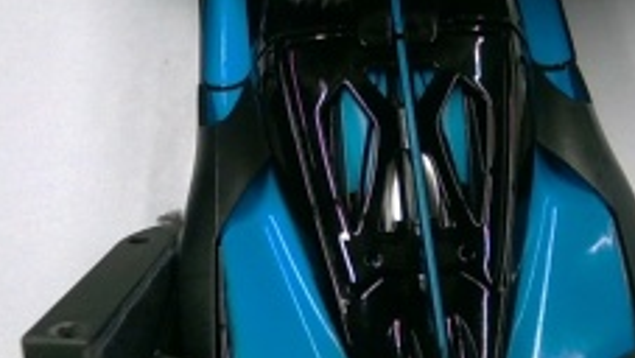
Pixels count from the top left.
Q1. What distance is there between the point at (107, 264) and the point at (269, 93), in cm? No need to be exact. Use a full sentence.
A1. Between the point at (107, 264) and the point at (269, 93), the distance is 3 centimeters.

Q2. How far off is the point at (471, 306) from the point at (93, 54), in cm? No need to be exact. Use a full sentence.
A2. Measured point to point, the point at (93, 54) and the point at (471, 306) are 10 centimeters apart.

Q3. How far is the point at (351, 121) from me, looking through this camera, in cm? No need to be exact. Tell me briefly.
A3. The point at (351, 121) sits 8 centimeters from the camera.

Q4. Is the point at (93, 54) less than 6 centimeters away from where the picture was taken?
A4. no

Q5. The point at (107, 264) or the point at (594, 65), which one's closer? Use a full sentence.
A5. Measured from the camera, the closer of the point at (594, 65) and the point at (107, 264) is the point at (107, 264).

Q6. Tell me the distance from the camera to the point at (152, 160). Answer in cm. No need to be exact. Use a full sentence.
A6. Relative to the camera, the point at (152, 160) sits at a depth of 12 centimeters.

